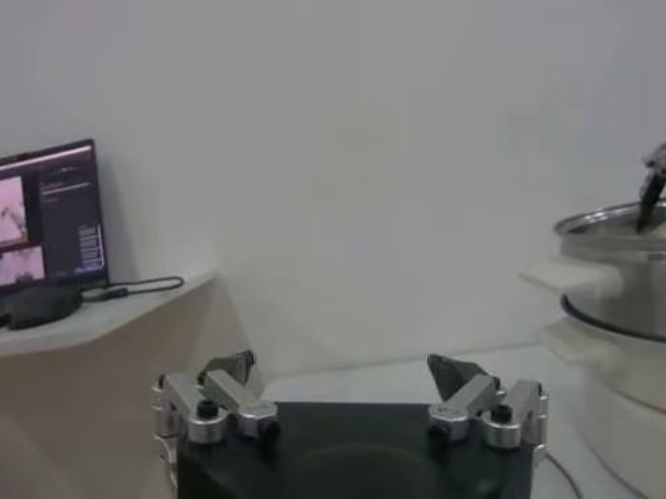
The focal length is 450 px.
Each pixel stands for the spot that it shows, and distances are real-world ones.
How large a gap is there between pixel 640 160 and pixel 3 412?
121.8 cm

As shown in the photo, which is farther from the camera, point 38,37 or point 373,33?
point 38,37

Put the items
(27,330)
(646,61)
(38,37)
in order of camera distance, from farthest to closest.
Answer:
(38,37) > (646,61) > (27,330)

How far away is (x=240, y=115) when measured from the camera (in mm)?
738

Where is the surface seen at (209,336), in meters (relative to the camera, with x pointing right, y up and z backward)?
(-0.221, -0.156, -0.793)

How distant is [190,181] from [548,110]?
58.0cm

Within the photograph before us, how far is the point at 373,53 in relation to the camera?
2.264ft

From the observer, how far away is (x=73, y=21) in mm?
765

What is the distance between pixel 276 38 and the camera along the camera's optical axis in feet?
2.335

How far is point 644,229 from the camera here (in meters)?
0.456

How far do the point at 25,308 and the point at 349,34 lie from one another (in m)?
0.584

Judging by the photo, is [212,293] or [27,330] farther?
[212,293]

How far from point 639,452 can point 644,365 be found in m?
0.079

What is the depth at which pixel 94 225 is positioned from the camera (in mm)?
753

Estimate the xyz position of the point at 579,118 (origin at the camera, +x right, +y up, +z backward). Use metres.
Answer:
(0.360, 0.190, -0.653)

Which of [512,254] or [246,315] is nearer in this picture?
[512,254]

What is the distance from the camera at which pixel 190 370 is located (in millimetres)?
804

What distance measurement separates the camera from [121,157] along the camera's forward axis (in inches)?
30.83

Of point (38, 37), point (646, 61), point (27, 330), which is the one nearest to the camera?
point (27, 330)

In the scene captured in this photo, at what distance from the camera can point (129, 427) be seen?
0.836 m

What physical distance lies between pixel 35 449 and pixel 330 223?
75.2 centimetres

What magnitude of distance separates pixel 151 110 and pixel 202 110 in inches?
3.78

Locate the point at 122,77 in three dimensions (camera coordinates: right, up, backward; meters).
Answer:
(-0.365, 0.297, -0.764)
